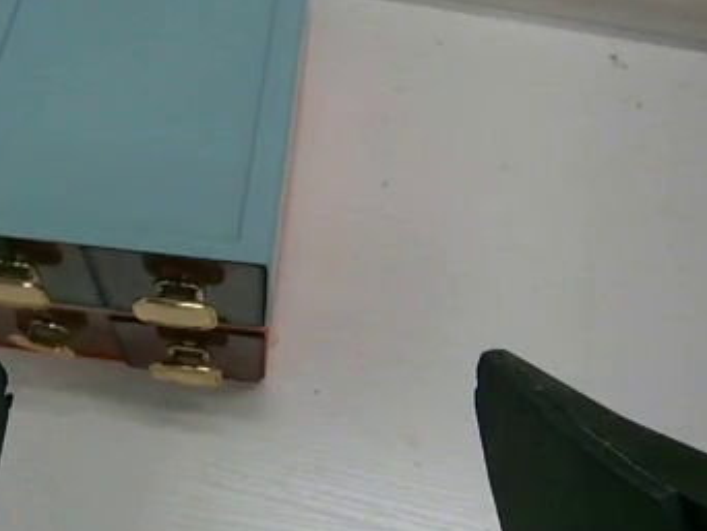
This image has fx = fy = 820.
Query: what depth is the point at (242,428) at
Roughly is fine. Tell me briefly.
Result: From the lens, the point at (242,428) is about 0.46 m away.
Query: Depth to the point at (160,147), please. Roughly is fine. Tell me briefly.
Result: From the lens, the point at (160,147) is about 0.37 m away.
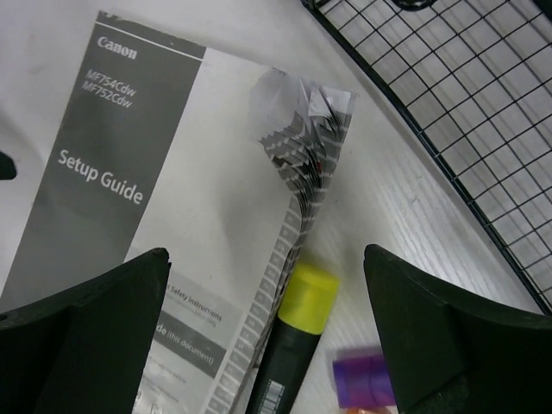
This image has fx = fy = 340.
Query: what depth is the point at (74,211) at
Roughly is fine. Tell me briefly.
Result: From the lens, the point at (74,211) is about 0.23 m away.
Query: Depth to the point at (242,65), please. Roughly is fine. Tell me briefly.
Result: From the lens, the point at (242,65) is about 0.19 m away.
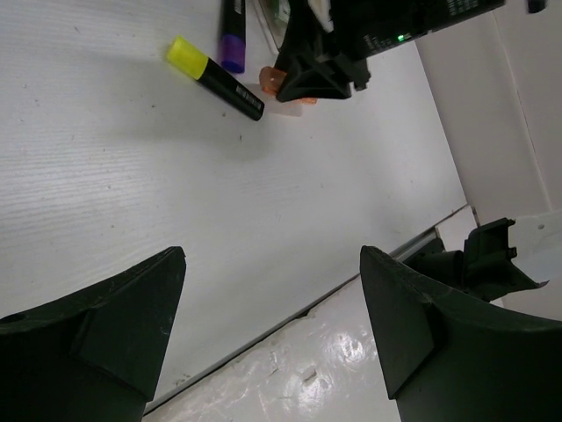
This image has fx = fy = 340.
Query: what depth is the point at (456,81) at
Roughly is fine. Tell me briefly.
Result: From the lens, the point at (456,81) is about 0.70 m away.
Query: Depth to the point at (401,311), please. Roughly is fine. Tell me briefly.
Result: From the lens, the point at (401,311) is about 0.10 m away.
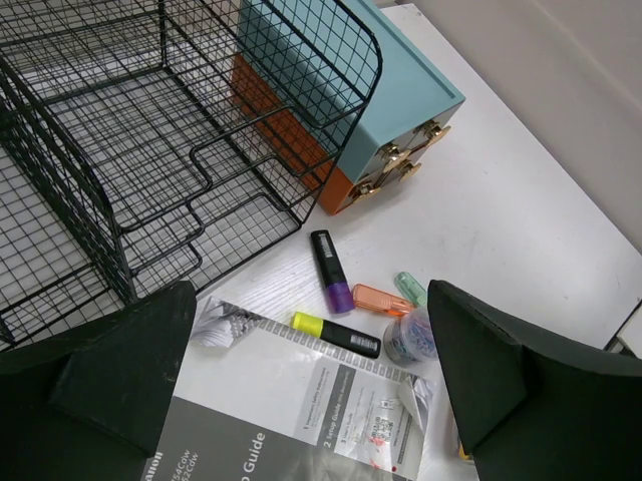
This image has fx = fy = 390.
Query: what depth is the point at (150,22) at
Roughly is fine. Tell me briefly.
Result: From the lens, the point at (150,22) is about 0.49 m away.
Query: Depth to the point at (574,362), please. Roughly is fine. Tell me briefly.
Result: From the lens, the point at (574,362) is about 0.07 m away.
